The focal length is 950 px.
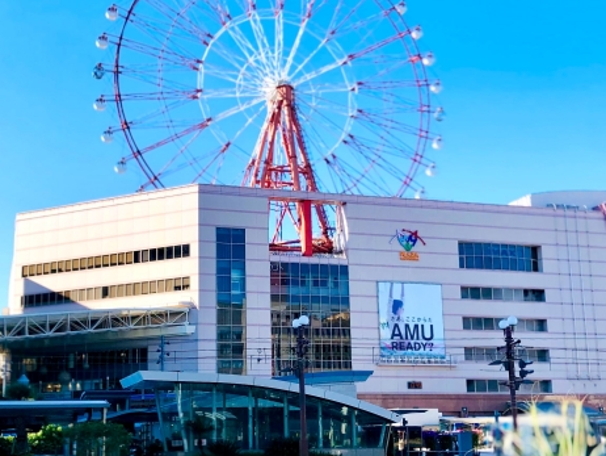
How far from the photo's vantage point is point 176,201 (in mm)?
70589

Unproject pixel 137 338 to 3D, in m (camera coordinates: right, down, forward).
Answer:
(-12.18, 8.09, 69.42)

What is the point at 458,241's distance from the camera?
249ft

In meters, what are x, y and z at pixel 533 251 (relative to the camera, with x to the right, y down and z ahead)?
(18.86, 1.94, 78.50)

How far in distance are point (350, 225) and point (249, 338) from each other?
38.9 ft

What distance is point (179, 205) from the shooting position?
7028 centimetres

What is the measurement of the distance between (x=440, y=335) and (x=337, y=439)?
31.3 m

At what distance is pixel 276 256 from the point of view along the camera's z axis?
71.1 metres

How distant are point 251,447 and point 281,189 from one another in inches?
1251

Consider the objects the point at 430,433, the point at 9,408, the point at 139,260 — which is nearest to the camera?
the point at 9,408

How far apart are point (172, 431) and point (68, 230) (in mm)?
37541

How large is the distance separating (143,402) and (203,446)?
978 inches

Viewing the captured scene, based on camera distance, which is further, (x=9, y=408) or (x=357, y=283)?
(x=357, y=283)

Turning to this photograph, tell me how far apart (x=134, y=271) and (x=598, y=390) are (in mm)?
38087

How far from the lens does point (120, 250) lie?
72548mm

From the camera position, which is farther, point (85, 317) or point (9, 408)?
point (85, 317)

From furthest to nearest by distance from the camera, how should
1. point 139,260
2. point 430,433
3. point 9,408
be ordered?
point 139,260
point 430,433
point 9,408

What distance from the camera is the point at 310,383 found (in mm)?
57736

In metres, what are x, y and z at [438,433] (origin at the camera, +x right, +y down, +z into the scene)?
(8.45, 12.75, 59.38)

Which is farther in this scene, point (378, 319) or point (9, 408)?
point (378, 319)

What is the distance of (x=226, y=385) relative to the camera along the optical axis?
139ft

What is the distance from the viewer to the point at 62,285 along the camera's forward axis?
7463 cm

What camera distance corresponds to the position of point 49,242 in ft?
251
